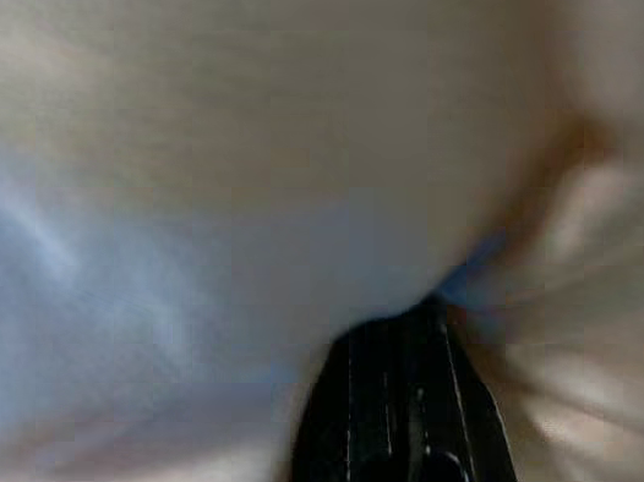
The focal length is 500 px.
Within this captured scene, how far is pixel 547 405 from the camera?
0.290ft

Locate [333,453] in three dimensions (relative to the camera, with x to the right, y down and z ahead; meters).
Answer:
(0.002, 0.028, 0.065)

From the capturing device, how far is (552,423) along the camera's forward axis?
0.09m

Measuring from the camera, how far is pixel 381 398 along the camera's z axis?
0.07 meters

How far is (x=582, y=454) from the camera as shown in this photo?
3.64 inches

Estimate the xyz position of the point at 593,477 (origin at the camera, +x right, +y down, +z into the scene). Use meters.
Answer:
(0.052, 0.045, 0.091)

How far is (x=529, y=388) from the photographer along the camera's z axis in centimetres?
8.6

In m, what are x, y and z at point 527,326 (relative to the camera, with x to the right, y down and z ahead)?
(0.034, 0.014, 0.081)

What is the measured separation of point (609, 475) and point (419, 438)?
5.1 cm

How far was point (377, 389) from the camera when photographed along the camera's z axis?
0.07 m

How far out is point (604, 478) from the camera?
0.296 feet

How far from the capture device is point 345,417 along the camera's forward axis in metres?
0.07

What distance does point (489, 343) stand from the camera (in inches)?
3.20
